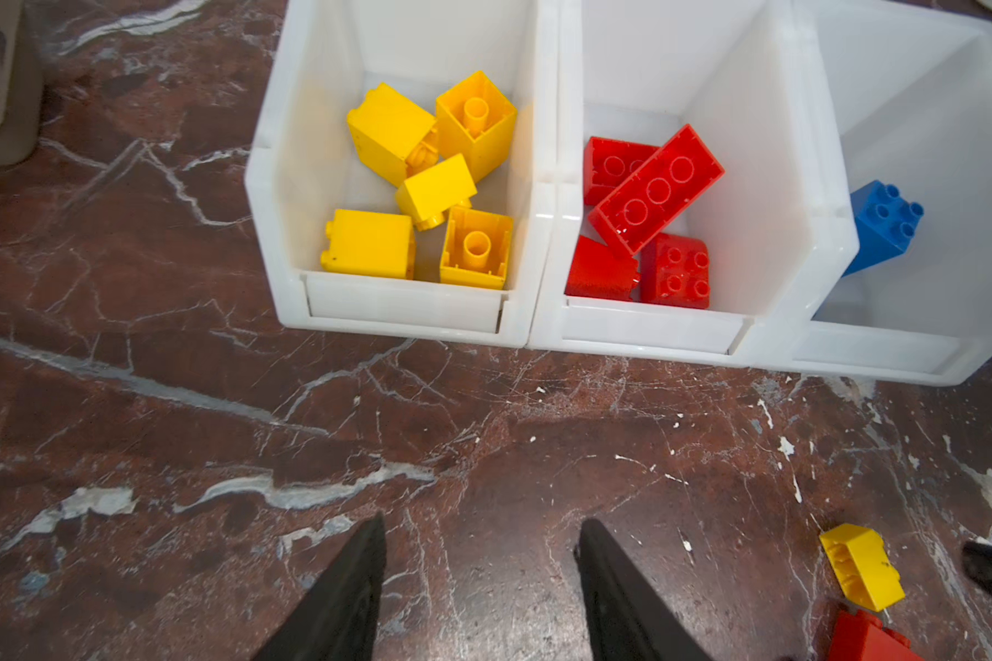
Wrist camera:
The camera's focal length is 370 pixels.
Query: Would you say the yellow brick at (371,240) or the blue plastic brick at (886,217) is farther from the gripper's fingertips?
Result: blue plastic brick
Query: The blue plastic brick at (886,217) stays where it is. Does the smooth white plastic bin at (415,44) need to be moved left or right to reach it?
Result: right
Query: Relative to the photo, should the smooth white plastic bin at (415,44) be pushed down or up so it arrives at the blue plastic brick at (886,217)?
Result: down
